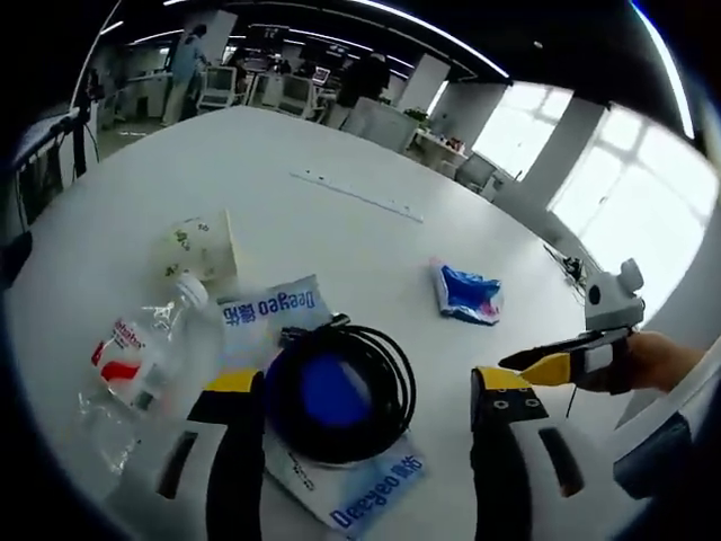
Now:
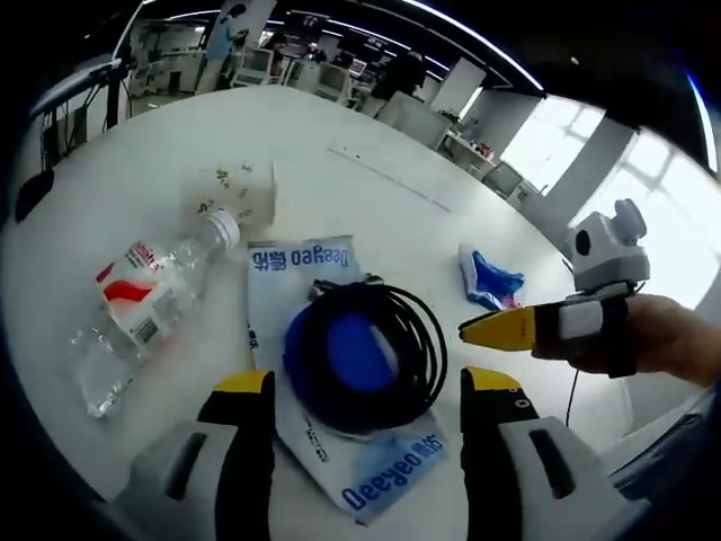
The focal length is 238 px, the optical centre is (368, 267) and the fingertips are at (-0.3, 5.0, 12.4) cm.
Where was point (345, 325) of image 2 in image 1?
[317, 366]
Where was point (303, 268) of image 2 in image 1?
[271, 316]
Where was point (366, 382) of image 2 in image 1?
[341, 418]
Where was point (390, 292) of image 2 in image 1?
[358, 331]
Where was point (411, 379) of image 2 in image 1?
[385, 407]
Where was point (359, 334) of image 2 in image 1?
[332, 372]
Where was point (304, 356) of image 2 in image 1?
[281, 401]
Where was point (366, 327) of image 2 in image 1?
[337, 365]
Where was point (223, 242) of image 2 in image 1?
[193, 306]
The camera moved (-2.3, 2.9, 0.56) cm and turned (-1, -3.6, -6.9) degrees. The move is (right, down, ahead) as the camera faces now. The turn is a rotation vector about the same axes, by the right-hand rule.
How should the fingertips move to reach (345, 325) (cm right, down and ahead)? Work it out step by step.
Same point in image 1: (317, 366)
Lens distortion: too large to triangulate
Depth by eye ≈ 17.5 cm
Right of the camera = (x − centre x) × depth / focal length = (345 − 368) × 17.5 / 238 = -1.7 cm
Down from the camera = (y − centre y) × depth / focal length = (325 − 267) × 17.5 / 238 = 4.3 cm
From the fingertips = (right, down, depth) − fingertips = (-1.7, 4.3, 17.5) − (-0.3, 5.0, 12.4) = (-1.4, -0.7, 5.1) cm
Between the fingers? no
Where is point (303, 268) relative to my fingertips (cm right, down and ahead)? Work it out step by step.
Same point in image 1: (271, 316)
Lens distortion: too large to triangulate
Depth by eye ≈ 19.3 cm
Right of the camera = (x − centre x) × depth / focal length = (303 − 368) × 19.3 / 238 = -5.3 cm
Down from the camera = (y − centre y) × depth / focal length = (268 − 267) × 19.3 / 238 = 0.1 cm
From the fingertips = (right, down, depth) − fingertips = (-5.3, 0.1, 19.3) − (-0.3, 5.0, 12.4) = (-5.0, -4.9, 6.9) cm
Between the fingers? no
